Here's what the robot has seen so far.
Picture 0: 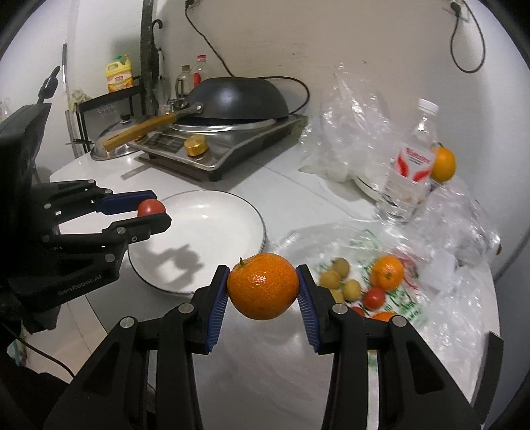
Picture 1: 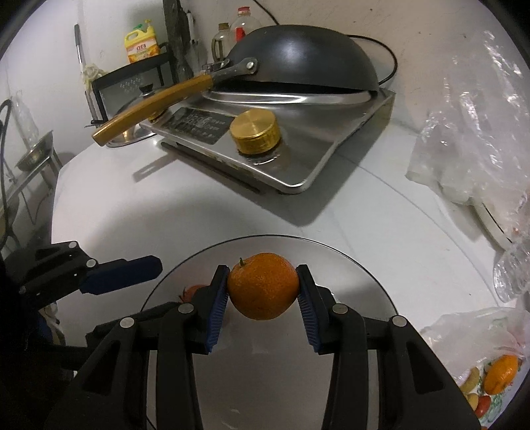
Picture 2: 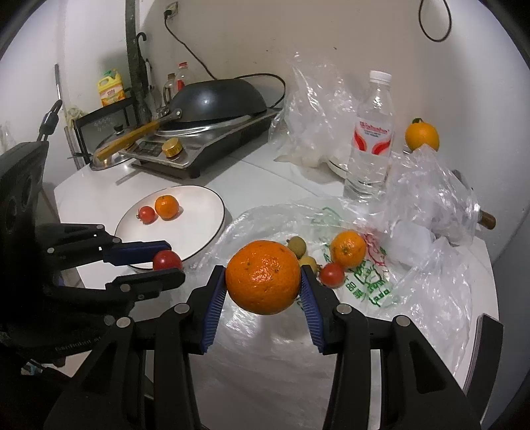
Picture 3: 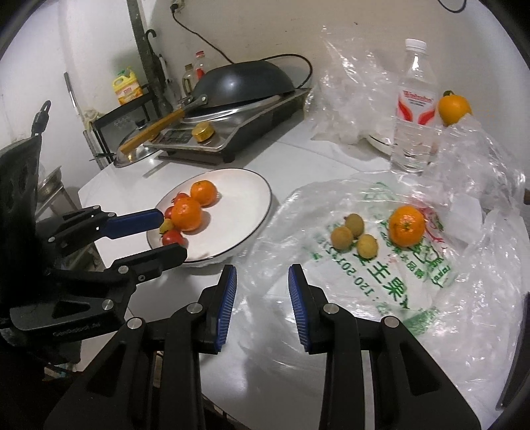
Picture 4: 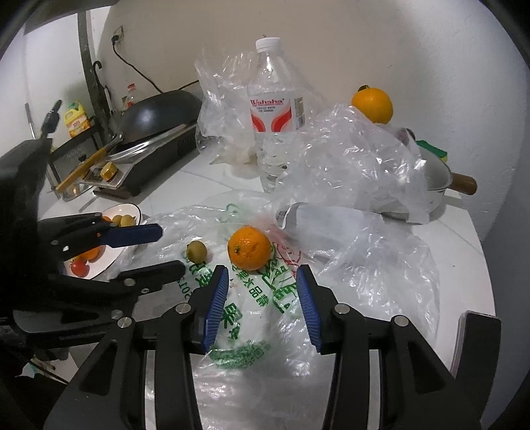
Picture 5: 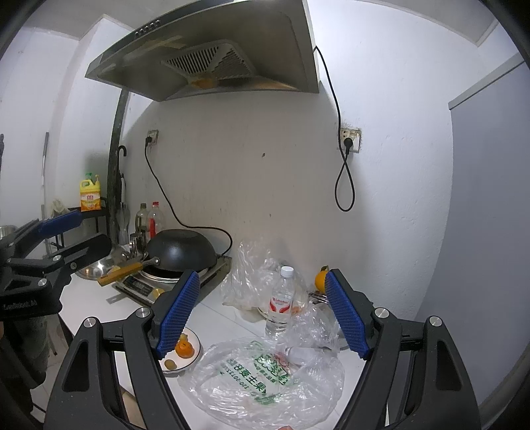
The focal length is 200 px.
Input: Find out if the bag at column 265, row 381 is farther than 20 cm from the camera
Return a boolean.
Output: true
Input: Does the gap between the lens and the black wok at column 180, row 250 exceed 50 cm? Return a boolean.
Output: true
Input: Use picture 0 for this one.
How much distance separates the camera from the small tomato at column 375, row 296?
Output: ~18.9 cm
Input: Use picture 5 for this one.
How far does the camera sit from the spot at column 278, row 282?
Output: ~49.8 cm
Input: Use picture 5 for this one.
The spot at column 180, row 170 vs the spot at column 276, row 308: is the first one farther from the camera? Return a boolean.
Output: true
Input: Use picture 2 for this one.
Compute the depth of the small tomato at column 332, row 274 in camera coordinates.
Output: ~20.7 cm
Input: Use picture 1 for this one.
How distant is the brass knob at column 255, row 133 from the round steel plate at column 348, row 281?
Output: ~12.5 cm
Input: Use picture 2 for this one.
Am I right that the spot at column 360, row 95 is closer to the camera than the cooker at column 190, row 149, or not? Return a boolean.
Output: false
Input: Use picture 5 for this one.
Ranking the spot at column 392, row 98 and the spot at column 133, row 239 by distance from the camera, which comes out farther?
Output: the spot at column 133, row 239
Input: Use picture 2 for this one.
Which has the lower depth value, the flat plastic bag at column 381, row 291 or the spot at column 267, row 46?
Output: the flat plastic bag at column 381, row 291
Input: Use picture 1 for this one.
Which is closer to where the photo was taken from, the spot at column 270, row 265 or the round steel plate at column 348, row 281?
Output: the spot at column 270, row 265
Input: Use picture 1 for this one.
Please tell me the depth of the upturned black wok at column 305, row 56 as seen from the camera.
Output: ~21.3 cm
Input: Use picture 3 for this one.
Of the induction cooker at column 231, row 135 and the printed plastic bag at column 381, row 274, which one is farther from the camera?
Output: the induction cooker
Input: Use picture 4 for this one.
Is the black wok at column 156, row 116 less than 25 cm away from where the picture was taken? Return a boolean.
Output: false
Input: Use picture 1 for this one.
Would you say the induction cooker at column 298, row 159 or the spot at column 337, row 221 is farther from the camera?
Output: the spot at column 337, row 221
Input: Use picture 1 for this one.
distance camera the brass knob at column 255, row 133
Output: ~14.0 cm
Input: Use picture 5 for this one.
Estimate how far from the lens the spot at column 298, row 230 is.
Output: ~79.9 cm
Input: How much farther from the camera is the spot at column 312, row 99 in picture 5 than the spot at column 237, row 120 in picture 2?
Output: 26.7 cm
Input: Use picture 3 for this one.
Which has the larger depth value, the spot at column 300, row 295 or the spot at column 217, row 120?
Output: the spot at column 217, row 120
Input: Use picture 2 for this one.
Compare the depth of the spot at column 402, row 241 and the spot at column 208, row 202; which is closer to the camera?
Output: the spot at column 402, row 241
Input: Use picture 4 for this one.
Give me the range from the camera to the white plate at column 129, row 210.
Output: ~29.9 cm
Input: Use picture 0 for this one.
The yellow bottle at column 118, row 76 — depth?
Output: ~63.5 cm
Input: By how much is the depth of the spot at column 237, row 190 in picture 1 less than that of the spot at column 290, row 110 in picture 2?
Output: 10.7 cm
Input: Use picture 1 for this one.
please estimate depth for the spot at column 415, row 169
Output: ~22.8 cm
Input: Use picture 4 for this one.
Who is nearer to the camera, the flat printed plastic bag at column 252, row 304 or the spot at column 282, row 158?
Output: the flat printed plastic bag at column 252, row 304
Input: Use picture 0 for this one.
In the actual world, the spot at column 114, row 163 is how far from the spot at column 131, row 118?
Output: ~22.0 cm
